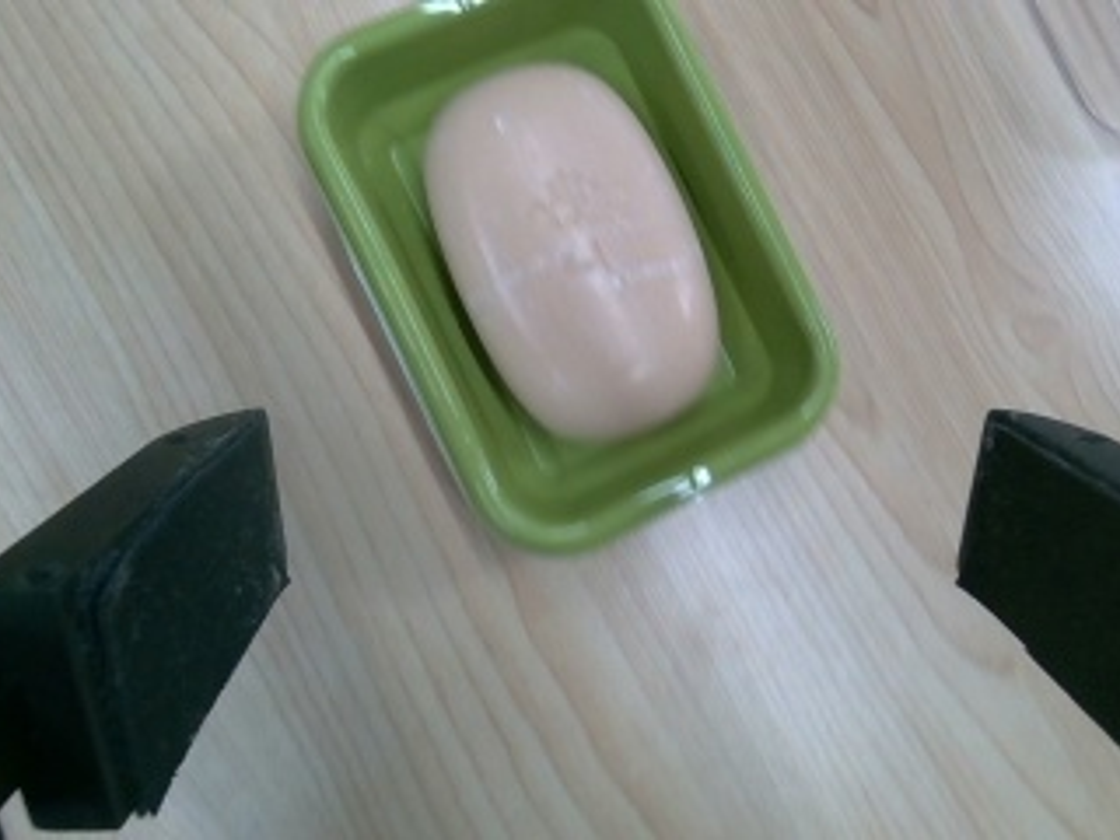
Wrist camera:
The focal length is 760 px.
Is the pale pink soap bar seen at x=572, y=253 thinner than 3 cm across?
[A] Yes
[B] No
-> [B] No
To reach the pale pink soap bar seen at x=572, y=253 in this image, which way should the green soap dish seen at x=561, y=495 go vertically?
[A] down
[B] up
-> [B] up
